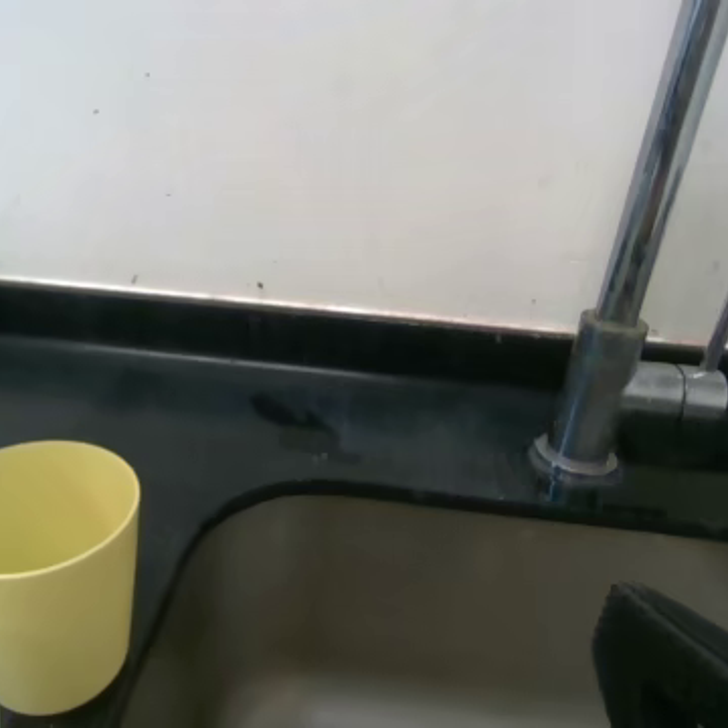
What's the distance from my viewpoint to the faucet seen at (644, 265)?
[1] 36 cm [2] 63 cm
1

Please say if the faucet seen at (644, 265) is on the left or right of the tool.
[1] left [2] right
2

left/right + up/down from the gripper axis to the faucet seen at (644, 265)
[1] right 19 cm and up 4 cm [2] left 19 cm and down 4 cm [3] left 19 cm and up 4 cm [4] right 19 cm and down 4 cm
4

